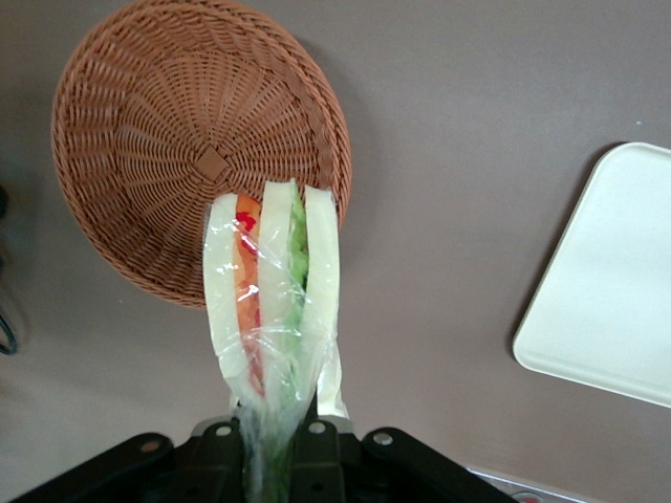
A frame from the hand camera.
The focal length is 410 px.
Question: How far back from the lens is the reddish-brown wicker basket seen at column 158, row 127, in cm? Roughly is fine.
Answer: 41 cm

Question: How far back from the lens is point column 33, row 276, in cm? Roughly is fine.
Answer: 50 cm

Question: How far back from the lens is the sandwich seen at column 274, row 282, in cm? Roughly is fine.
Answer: 15 cm

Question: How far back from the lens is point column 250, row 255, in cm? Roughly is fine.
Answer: 16 cm

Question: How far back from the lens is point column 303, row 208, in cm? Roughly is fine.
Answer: 17 cm

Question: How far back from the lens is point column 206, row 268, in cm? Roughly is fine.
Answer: 15 cm

